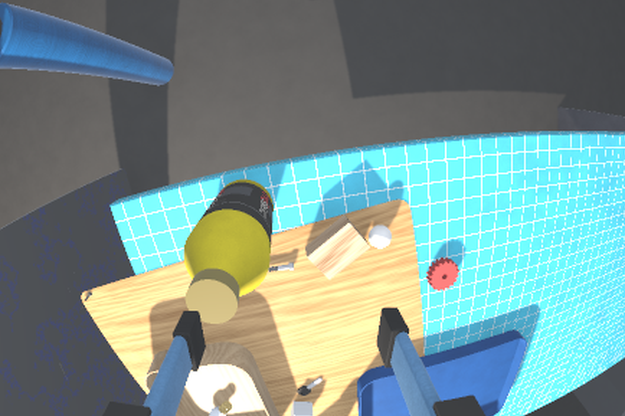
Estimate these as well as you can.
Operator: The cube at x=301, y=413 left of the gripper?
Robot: no
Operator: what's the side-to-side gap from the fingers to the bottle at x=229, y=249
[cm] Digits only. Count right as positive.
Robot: -3.7
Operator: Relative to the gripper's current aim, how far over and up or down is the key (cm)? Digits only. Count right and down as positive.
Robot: [2.8, 27.1]
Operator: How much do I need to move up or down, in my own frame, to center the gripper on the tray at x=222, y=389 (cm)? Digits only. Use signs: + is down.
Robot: 27.3
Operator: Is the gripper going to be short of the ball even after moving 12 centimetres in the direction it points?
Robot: yes
